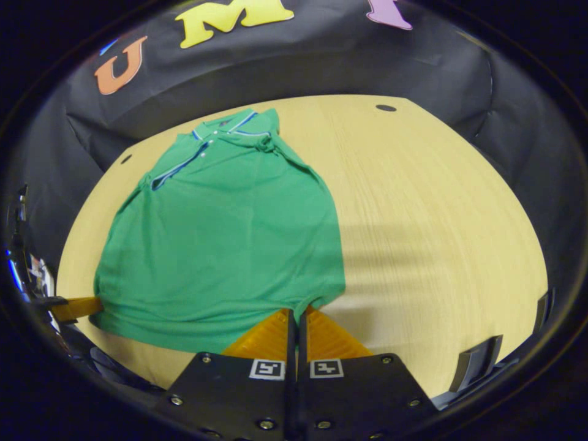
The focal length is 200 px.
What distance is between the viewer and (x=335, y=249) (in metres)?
0.200

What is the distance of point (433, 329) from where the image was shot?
5.11 inches

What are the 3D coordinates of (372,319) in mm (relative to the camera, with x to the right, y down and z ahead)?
(73, 105, 152)

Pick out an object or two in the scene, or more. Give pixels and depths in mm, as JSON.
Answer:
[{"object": "shirt", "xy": [228, 233], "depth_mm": 228}]

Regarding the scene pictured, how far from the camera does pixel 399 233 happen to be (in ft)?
0.659

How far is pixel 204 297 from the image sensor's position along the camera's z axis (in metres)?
0.180

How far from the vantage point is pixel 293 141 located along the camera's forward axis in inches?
13.29

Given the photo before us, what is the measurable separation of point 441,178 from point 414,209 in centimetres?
10.2

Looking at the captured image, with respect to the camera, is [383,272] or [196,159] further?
[196,159]

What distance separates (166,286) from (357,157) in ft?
1.121

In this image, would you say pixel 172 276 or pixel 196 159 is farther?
pixel 196 159

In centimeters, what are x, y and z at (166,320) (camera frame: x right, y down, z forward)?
(-14.7, 12.8, 16.2)

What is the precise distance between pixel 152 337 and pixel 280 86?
73.6 centimetres

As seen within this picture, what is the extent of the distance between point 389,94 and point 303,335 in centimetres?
76.4

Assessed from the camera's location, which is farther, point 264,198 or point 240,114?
point 240,114

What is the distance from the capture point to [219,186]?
28.1 cm

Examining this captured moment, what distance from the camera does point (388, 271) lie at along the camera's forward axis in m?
0.178

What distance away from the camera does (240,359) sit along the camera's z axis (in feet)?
0.213
